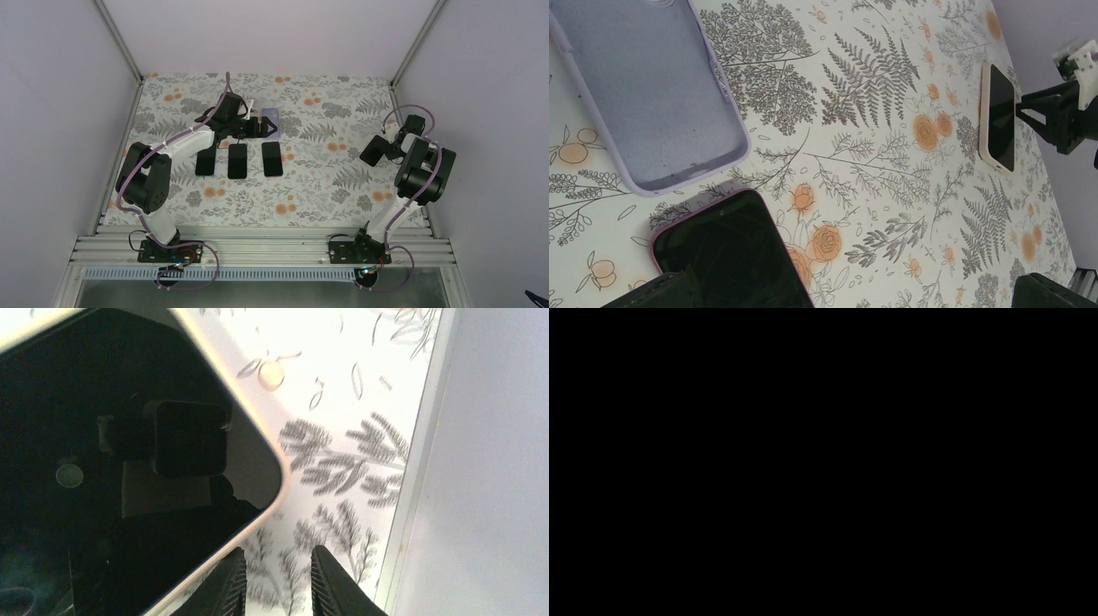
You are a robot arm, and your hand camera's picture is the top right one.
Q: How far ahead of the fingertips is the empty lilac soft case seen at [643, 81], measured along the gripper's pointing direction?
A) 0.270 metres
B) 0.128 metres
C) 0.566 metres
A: B) 0.128 metres
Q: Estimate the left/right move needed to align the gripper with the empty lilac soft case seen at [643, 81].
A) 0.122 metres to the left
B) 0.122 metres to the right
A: A) 0.122 metres to the left
